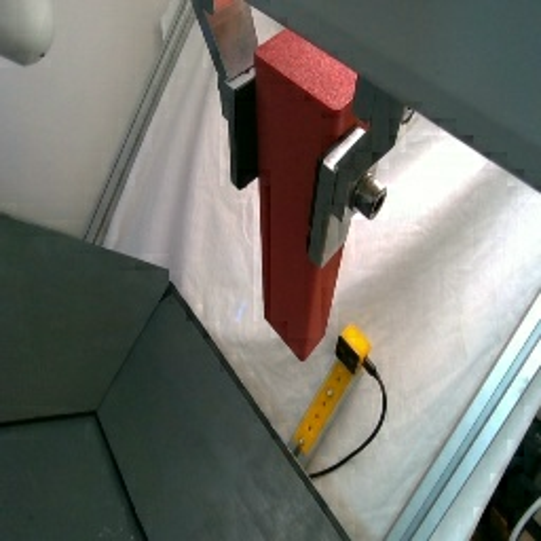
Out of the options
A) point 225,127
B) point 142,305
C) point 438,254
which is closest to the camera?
point 438,254

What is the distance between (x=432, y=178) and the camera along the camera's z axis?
22.07 inches

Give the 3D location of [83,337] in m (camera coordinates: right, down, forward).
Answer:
(-0.288, 0.077, 0.524)

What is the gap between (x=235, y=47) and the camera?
4.85 inches

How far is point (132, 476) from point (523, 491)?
421.6 cm

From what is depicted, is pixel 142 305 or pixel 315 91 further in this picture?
pixel 142 305

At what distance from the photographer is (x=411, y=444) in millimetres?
502

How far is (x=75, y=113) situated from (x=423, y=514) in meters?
0.965

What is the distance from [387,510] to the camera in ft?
1.656

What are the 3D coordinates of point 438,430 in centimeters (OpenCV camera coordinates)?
(25.8, 17.5, 48.5)

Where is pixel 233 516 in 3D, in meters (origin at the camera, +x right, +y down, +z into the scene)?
(-0.042, 0.252, 0.452)

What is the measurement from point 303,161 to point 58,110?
885 millimetres

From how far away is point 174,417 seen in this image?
0.526m

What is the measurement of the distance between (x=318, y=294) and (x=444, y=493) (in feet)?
1.303

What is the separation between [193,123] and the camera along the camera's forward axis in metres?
0.840

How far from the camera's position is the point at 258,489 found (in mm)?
471

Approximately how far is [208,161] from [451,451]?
0.647 meters

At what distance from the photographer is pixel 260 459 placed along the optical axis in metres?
0.494

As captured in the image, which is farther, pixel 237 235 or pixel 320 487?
pixel 237 235

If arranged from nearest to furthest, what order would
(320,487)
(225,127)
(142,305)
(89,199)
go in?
(320,487) → (142,305) → (225,127) → (89,199)

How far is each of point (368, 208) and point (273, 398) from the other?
540mm

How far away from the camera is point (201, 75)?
2.824 ft

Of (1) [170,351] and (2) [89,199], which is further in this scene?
(2) [89,199]
